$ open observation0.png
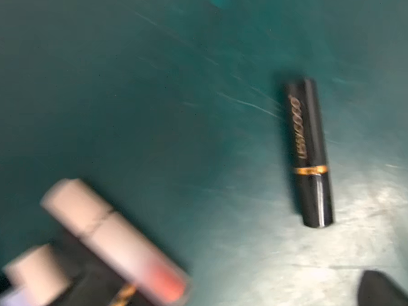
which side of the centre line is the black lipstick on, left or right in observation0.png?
right
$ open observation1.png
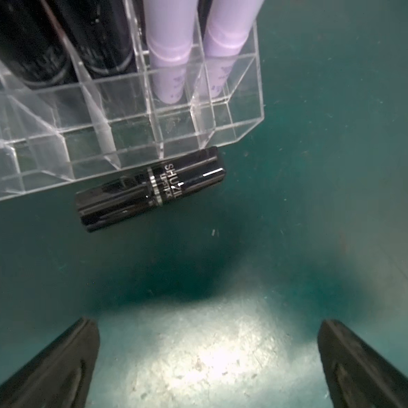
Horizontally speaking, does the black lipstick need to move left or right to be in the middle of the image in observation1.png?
right
